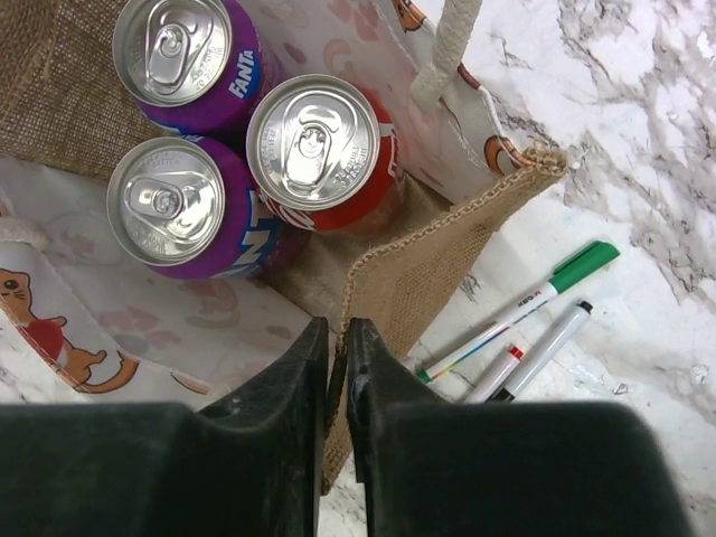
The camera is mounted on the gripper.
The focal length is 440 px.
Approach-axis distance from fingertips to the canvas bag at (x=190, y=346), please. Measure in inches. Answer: Estimated 0.9 in.
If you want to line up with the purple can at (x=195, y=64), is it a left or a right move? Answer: It's left for the purple can at (x=195, y=64).
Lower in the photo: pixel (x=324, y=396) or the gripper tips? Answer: In the photo, pixel (x=324, y=396) appears lower than the gripper tips.
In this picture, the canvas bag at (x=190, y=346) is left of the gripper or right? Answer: That's left.
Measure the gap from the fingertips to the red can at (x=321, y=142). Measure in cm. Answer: Approximately 7.2 cm.
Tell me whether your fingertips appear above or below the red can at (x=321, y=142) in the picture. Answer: In the picture, the fingertips are below the red can at (x=321, y=142).
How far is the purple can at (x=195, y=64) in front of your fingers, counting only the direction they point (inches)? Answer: It's 4.0 in.
